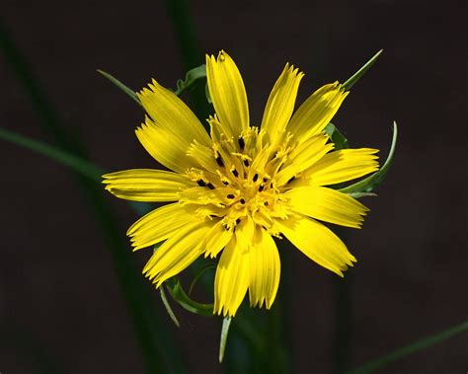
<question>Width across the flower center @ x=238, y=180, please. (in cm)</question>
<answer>1.7</answer>
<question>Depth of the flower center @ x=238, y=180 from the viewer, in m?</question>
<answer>0.189</answer>
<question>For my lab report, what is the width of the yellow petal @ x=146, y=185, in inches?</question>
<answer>0.2</answer>
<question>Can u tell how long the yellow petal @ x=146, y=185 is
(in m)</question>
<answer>0.014</answer>
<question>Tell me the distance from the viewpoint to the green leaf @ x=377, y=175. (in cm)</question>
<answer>16.6</answer>
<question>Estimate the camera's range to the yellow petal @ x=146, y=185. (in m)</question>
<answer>0.177</answer>
